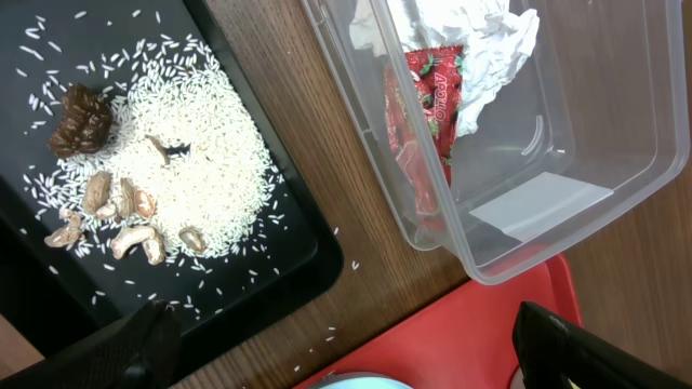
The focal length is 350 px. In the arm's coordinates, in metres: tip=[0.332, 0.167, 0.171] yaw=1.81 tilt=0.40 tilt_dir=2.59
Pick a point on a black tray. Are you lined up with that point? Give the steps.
Black tray: pixel (47, 307)
Where the gripper would land: (277, 198)
Error right in the picture ≈ -0.150 m
Error up in the picture ≈ -0.064 m
Picture right, in the arm's axes = (cos(yaw), sin(yaw)) = (cos(1.81), sin(1.81)) = (-0.237, 0.972)
Picture up, in the arm's axes = (-sin(yaw), cos(yaw)) = (-0.972, -0.237)
Move = error right * picture right + error up * picture up = -0.150 * (-0.237, 0.972) + (-0.064) * (-0.972, -0.237) = (0.098, -0.131) m
Target = tip + move = (0.332, 0.167) + (0.098, -0.131) = (0.430, 0.036) m
Length of the move = sqrt(0.098^2 + (-0.131)^2) = 0.164 m
Lined up (within 0.02 m)? 0.164 >= 0.02, so no
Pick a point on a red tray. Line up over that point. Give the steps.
Red tray: pixel (448, 349)
Where the gripper would land: (277, 198)
Error right in the picture ≈ 0.163 m
Error up in the picture ≈ -0.160 m
Picture right, in the arm's axes = (cos(yaw), sin(yaw)) = (cos(1.81), sin(1.81)) = (-0.237, 0.972)
Picture up, in the arm's axes = (-sin(yaw), cos(yaw)) = (-0.972, -0.237)
Move = error right * picture right + error up * picture up = 0.163 * (-0.237, 0.972) + (-0.160) * (-0.972, -0.237) = (0.117, 0.196) m
Target = tip + move = (0.332, 0.167) + (0.117, 0.196) = (0.449, 0.363) m
Length of the move = sqrt(0.117^2 + 0.196^2) = 0.228 m
Lined up to begin with (within 0.02 m)? 0.228 >= 0.02, so no
